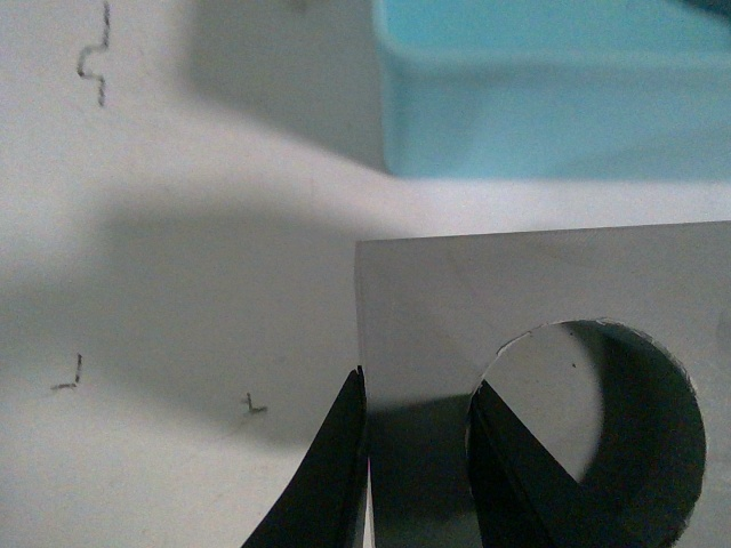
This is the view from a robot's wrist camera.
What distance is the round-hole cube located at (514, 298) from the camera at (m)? 0.097
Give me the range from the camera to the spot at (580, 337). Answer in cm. 11.1
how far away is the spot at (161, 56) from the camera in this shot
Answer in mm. 261
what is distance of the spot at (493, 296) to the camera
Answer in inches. 3.8
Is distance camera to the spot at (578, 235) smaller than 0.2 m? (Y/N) Y
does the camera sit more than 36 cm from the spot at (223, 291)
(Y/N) N
